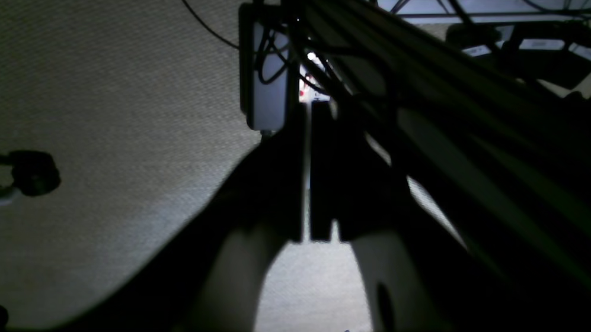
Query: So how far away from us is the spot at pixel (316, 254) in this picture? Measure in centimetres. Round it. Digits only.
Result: 94
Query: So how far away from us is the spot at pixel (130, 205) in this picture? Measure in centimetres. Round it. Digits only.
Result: 76
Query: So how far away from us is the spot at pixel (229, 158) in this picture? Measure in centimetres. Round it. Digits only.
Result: 72
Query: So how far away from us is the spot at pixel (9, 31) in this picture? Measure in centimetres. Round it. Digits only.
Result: 54
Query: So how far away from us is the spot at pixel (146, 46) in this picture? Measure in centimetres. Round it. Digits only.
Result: 57
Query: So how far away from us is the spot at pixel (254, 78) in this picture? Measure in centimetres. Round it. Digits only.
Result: 57
